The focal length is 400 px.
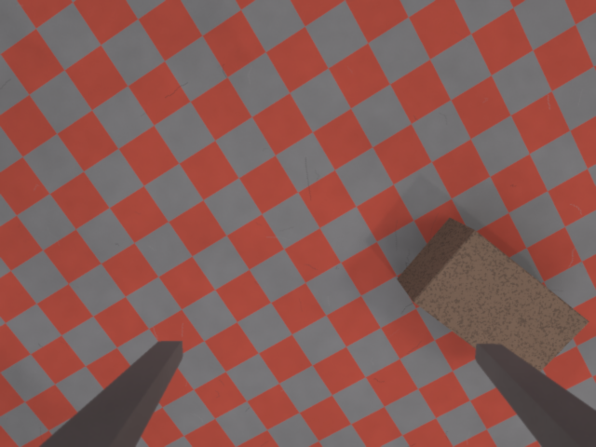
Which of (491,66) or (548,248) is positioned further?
(548,248)

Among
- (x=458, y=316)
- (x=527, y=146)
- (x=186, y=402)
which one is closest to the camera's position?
(x=458, y=316)

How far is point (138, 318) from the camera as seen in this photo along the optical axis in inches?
11.97

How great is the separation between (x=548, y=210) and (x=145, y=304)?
303 millimetres

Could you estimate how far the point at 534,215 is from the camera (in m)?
0.287

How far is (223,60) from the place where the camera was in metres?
0.267

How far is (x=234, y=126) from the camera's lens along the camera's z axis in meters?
0.275

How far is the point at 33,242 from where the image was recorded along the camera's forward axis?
292 millimetres

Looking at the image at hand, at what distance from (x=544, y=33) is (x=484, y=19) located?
0.041 meters

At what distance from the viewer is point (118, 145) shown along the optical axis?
278 mm

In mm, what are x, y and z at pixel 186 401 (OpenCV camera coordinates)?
(-89, 142, 318)

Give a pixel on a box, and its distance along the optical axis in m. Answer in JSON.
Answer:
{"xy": [488, 296], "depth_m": 0.253}

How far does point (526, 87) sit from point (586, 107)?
0.145 feet

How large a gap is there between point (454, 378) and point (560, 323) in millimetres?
93

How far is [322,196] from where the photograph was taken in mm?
285

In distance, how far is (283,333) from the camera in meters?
0.306

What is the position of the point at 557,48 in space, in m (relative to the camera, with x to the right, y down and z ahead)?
(0.172, -0.116, 0.265)

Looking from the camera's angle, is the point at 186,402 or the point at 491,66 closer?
the point at 491,66
